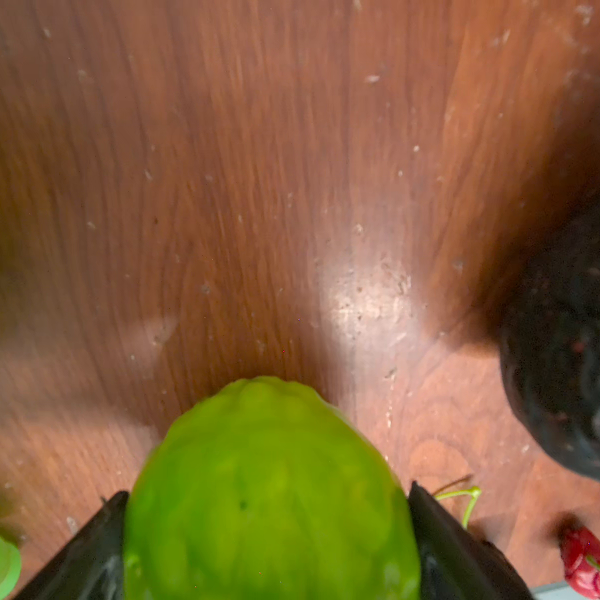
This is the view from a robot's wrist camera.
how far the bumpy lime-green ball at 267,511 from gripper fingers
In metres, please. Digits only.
0.034

